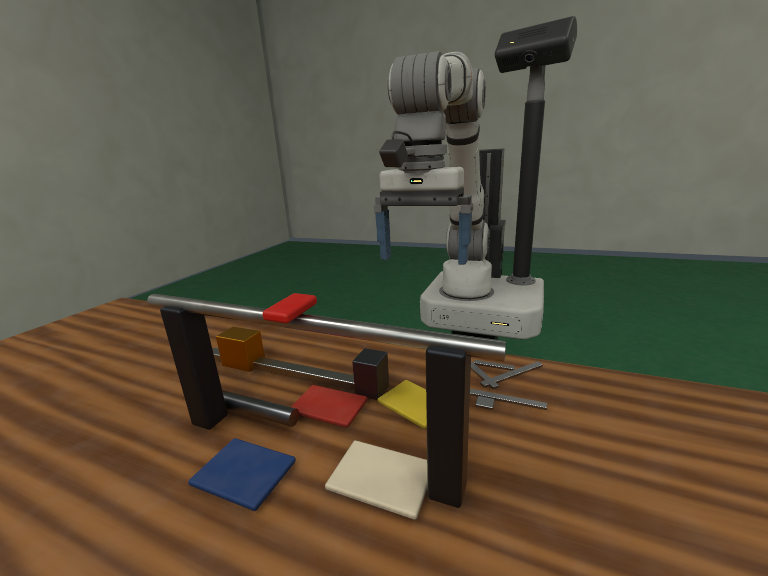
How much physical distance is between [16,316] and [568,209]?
5538 millimetres

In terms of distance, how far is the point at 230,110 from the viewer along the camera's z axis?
15.433 feet

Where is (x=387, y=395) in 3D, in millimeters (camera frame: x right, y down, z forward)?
(6, 195, 666)

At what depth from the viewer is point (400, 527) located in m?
0.439

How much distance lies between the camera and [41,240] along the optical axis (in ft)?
9.943

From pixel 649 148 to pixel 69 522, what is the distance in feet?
16.831

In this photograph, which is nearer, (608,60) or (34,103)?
(34,103)

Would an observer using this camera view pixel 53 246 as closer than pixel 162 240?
Yes

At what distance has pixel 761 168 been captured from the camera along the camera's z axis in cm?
368.2

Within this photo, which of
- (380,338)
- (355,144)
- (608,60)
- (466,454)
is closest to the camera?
(380,338)

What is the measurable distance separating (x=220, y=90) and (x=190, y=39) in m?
0.567

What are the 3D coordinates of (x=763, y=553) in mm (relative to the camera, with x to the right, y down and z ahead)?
(405, 284, 391)

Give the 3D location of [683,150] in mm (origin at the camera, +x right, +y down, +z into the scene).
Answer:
(3163, -1452, 3867)

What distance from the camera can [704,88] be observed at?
3648 millimetres

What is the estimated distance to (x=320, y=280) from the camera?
3.921 meters

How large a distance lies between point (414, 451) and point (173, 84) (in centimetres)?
480.6

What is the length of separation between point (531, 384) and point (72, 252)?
3.994m

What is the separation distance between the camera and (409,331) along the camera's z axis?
41.8 cm

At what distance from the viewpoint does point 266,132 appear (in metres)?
5.339

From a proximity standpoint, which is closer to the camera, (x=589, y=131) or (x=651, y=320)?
(x=651, y=320)

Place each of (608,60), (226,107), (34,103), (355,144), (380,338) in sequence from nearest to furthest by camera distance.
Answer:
(380,338)
(34,103)
(608,60)
(226,107)
(355,144)

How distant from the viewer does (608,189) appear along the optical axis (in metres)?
4.239

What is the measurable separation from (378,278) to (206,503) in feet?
11.243
